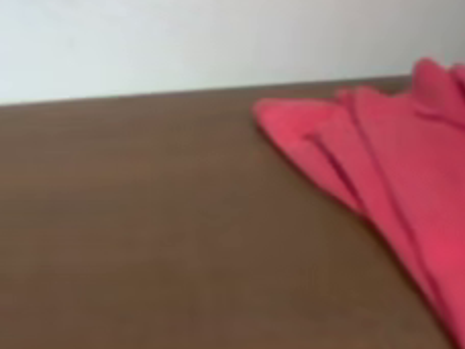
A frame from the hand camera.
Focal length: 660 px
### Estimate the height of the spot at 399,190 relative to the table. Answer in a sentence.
Measured up from the table, the spot at 399,190 is at 0.017 m.

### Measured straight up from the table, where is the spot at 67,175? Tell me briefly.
The spot at 67,175 is 0.000 m above the table.

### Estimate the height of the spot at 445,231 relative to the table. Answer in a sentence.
Relative to the table, the height of the spot at 445,231 is 0.015 m.

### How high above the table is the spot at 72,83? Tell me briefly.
The spot at 72,83 is 0.017 m above the table.

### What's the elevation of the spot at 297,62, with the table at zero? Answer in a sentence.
Measured up from the table, the spot at 297,62 is at 0.019 m.

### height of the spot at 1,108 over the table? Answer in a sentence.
Measured up from the table, the spot at 1,108 is at 0.000 m.

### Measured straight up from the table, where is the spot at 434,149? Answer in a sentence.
Relative to the table, the height of the spot at 434,149 is 0.021 m.

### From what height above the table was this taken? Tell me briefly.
The camera is 0.252 m above the table.

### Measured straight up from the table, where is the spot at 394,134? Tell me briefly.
The spot at 394,134 is 0.022 m above the table.

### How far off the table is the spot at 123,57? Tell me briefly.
The spot at 123,57 is 0.036 m above the table.

